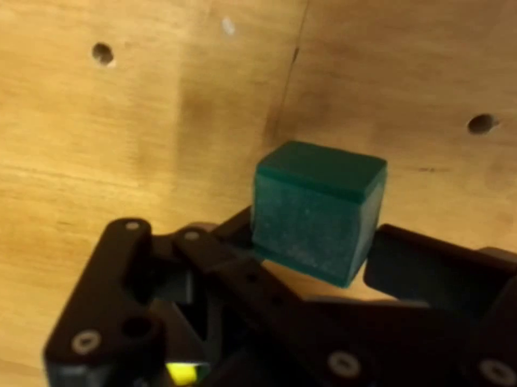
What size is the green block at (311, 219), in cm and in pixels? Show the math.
True size ≈ 4.5 cm
Edges: (301, 271), (326, 148)
Size in the image = √((326 - 301)² + (271 - 148)²) = 126 px
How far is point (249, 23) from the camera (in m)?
0.15
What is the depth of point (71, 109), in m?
0.18
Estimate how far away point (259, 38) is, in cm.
15.5
